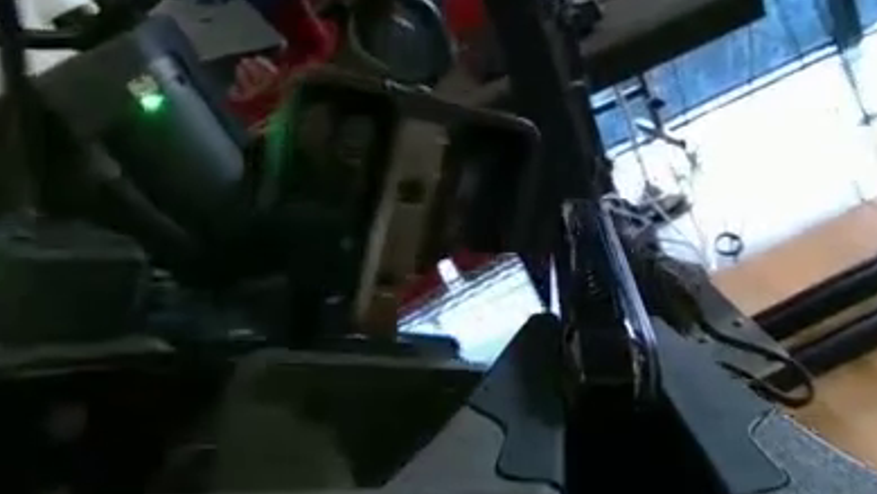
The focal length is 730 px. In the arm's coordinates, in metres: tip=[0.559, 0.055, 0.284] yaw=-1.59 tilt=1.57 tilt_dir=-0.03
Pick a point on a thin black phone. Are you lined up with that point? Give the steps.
Thin black phone: pixel (596, 271)
Where the gripper would land, going straight down: (615, 351)
Offset right in the picture ≈ 0.004 m
Offset up in the picture ≈ -0.014 m (as if seen from straight overhead; perspective puts the point's pixel above the landing spot)
Picture right, in the arm's axes = (cos(yaw), sin(yaw)) = (cos(-1.59), sin(-1.59)) = (-0.019, -1.000)
Picture up, in the arm's axes = (-sin(yaw), cos(yaw)) = (1.000, -0.019)
Move = offset right * picture right + offset up * picture up = 0.004 * (-0.019, -1.000) + (-0.014) * (1.000, -0.019) = (-0.014, -0.004) m
Goal = tip + move = (0.559, 0.055) + (-0.014, -0.004) = (0.545, 0.051) m
Distance to move = sqrt((-0.014)^2 + (-0.004)^2) = 0.015 m
Lined up (within 0.02 m)? 0.015 < 0.02, so yes
